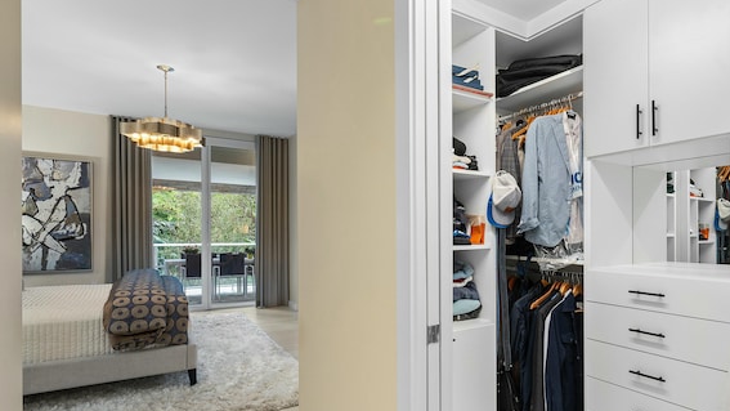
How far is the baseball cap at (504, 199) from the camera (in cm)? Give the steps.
Edge pixels: (506, 171), (497, 228)
True span ≈ 30.8 cm
Span in the image = sqrt((506 - 497)^2 + (228 - 171)^2) = 58 px
Focal length ≈ 410 px
Distance = focal length * true span / span in the image = 410 * 30.8 / 58 = 217.7 cm
